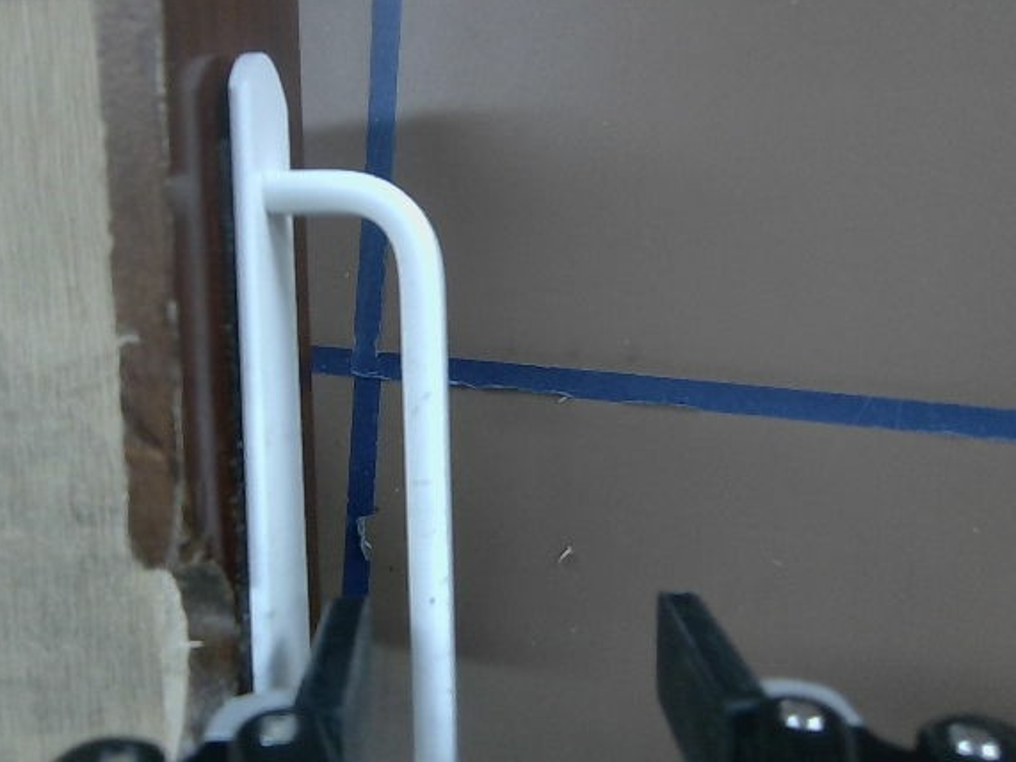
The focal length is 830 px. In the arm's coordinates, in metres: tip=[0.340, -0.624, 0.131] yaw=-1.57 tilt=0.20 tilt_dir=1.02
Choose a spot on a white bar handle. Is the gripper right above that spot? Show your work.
White bar handle: at (271, 193)
Going straight down, the gripper lands at: (552, 505)
Gap right in the picture ≈ -0.036 m
Gap up in the picture ≈ 0.083 m
Picture right, in the arm's axes = (cos(yaw), sin(yaw)) = (cos(-1.57), sin(-1.57)) = (0.001, -1.000)
Picture up, in the arm's axes = (-sin(yaw), cos(yaw)) = (1.000, 0.001)
Move = gap right * picture right + gap up * picture up = -0.036 * (0.001, -1.000) + 0.083 * (1.000, 0.001) = (0.083, 0.036) m
Target = tip + move = (0.340, -0.624) + (0.083, 0.036) = (0.423, -0.588) m
Distance to move = sqrt(0.083^2 + 0.036^2) = 0.090 m
Lined up (within 0.02 m)? 0.090 >= 0.02, so no
